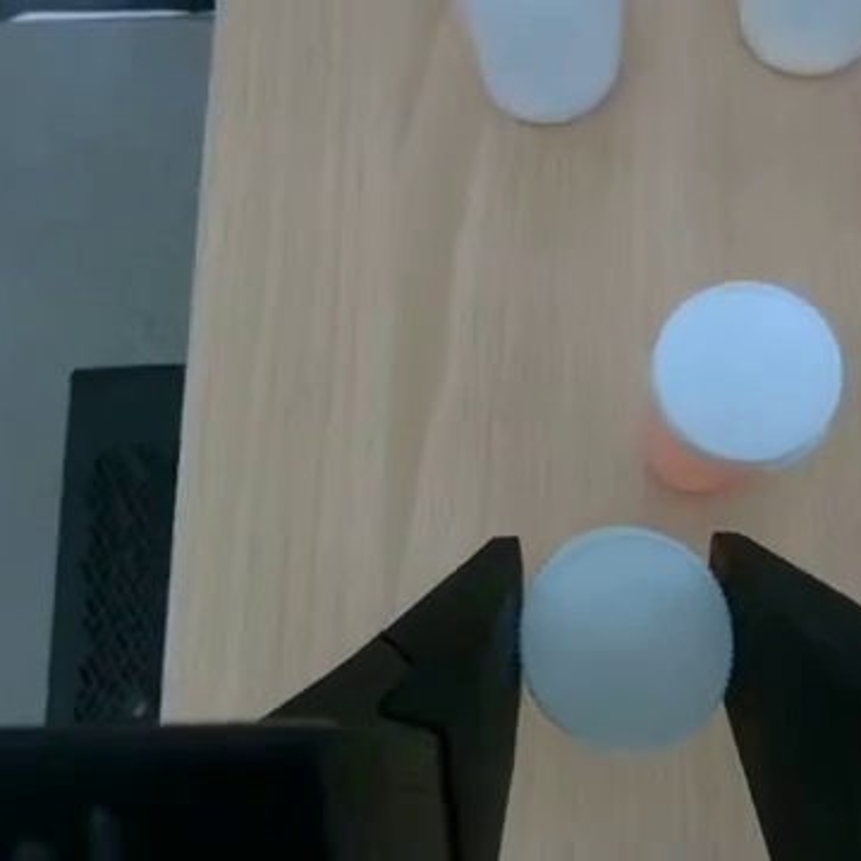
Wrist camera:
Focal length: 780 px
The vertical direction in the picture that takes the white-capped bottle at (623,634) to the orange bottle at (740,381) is up.
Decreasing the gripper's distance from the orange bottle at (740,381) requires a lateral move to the right.
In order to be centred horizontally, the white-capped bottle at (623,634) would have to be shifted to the left.
